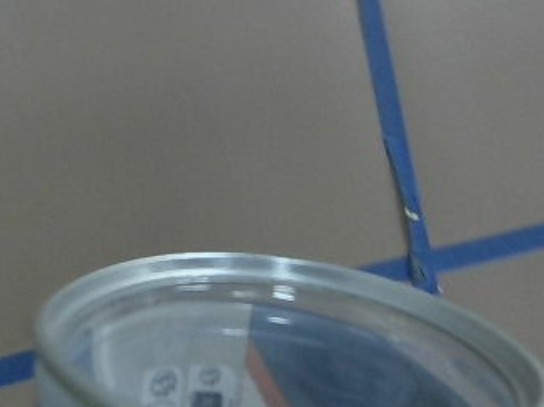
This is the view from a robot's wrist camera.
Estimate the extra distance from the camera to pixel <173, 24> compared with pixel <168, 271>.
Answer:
Measured from the camera, pixel <173, 24> sits behind pixel <168, 271> by 87 mm.
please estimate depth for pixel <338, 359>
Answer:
In this image, the depth of pixel <338, 359> is roughly 185 mm.
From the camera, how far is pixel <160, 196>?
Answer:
Pixel <160, 196> sits 270 mm from the camera.
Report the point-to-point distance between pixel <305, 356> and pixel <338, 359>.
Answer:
The distance from pixel <305, 356> to pixel <338, 359> is 8 mm.
